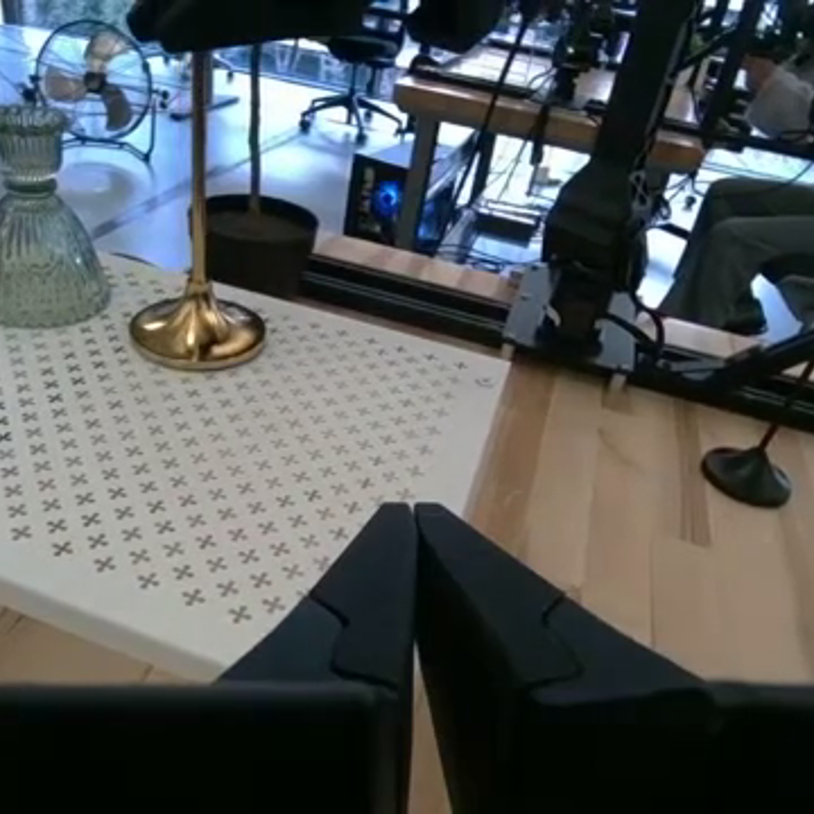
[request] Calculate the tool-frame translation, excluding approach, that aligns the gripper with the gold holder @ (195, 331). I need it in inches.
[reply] left 3.3 in and down 1.1 in
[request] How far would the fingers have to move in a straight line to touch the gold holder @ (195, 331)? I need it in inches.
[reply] ~10.4 in
